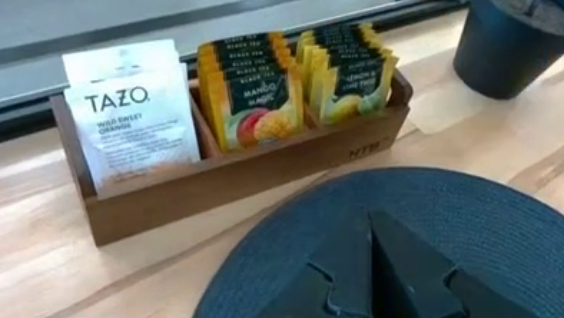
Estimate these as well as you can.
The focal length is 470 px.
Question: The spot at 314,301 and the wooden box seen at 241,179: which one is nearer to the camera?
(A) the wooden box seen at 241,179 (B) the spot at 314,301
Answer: B

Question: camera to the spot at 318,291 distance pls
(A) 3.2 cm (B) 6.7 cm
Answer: B

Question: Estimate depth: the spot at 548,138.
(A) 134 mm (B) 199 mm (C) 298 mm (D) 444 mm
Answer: D

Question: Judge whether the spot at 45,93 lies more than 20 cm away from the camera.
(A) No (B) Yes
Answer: B

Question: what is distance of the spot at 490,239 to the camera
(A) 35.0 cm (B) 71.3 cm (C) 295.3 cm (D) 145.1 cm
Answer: A

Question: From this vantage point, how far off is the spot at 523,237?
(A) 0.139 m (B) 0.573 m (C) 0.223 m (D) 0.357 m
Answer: D

